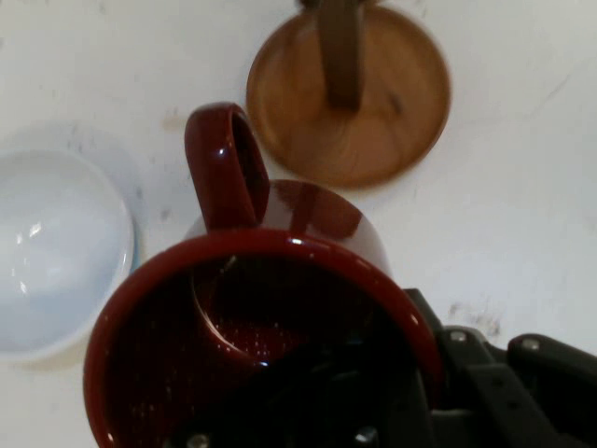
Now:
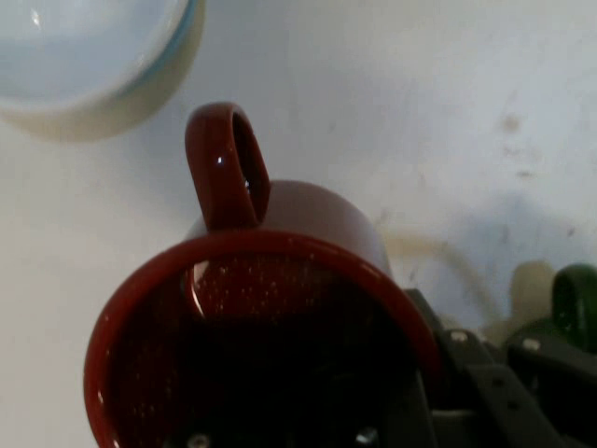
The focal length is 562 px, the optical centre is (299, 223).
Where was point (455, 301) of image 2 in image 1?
out of view
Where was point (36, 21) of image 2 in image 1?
[23, 286]
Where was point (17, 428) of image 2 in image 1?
out of view
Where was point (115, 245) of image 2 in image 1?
out of view
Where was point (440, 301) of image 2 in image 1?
out of view
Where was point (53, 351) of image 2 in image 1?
out of view
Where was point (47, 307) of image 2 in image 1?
out of view
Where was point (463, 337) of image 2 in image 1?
on the gripper
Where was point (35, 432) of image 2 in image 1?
out of view
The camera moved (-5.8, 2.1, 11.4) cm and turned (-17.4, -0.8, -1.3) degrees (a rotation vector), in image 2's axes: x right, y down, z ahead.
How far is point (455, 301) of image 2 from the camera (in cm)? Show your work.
In image 1: out of view, so can't triangulate
Depth by eye ≈ 28.9 cm
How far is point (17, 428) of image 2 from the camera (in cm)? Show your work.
In image 1: out of view, so can't triangulate
Depth by eye ≈ 33.3 cm
